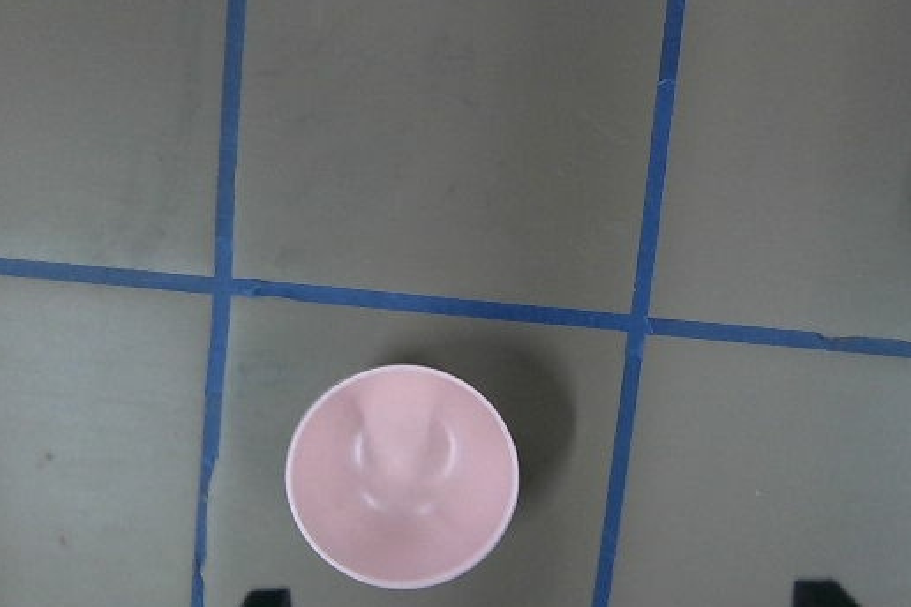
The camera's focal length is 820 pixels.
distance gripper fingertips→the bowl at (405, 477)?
About 32.0 centimetres.

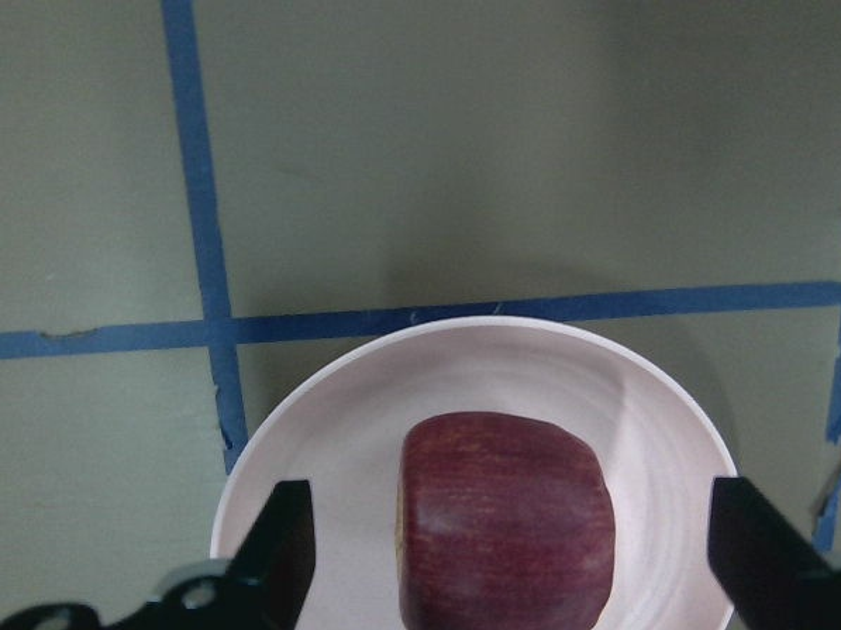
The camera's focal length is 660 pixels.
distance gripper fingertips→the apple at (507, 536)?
About 2.9 centimetres.

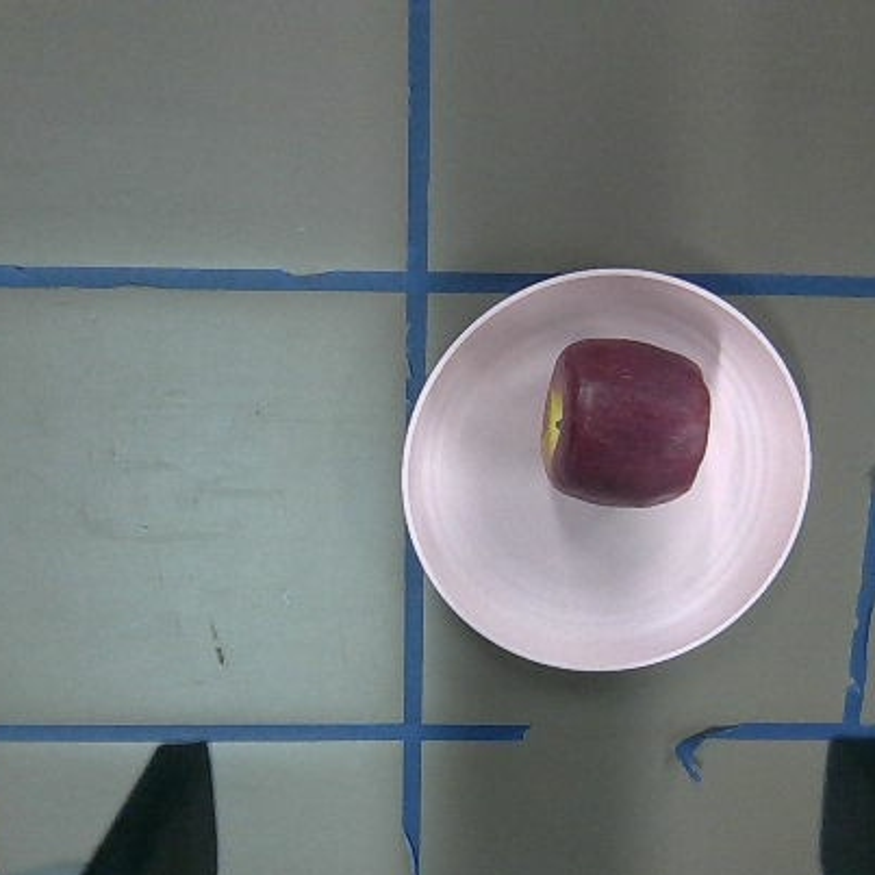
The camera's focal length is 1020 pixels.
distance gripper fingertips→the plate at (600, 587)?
About 37.5 centimetres.

